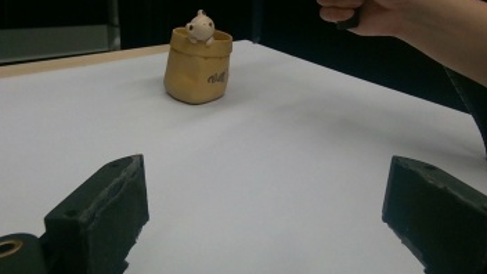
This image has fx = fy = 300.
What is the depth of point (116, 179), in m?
0.080
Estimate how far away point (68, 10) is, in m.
1.650
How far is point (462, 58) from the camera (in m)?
0.312
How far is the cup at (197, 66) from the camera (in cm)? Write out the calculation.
True span ≈ 7.3 cm
Edges: (193, 104), (200, 42)
Span in the image = √((200 - 193)² + (104 - 42)²) = 62 px
Distance = focal length × true span / span in the image = 300 × 7.3 / 62 = 35.3 cm
